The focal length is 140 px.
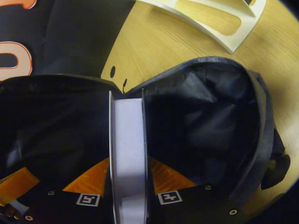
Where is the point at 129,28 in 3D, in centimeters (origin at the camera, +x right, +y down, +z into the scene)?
(-6.3, -36.8, 42.4)

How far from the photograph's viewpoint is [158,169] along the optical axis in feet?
0.37

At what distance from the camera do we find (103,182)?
85 mm

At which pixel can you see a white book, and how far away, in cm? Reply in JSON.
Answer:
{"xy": [127, 137], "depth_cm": 11.6}

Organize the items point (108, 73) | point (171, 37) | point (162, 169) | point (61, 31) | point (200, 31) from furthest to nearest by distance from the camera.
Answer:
1. point (108, 73)
2. point (61, 31)
3. point (171, 37)
4. point (200, 31)
5. point (162, 169)

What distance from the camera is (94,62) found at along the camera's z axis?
58.7 cm

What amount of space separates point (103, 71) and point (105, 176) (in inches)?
25.92

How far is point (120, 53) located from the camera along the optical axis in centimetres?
48.1

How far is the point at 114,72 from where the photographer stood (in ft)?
1.72

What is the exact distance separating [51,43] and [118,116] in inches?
21.57

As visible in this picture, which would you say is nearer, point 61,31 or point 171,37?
point 171,37

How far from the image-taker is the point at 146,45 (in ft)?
1.14

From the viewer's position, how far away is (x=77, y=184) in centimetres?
7.4

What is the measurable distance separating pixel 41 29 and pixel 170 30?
0.48 metres

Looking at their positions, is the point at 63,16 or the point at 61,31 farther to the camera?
the point at 61,31

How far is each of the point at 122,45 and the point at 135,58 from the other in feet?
0.47

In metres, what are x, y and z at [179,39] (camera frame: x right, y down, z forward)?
(0.075, -0.178, 0.251)

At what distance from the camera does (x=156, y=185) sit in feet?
0.28
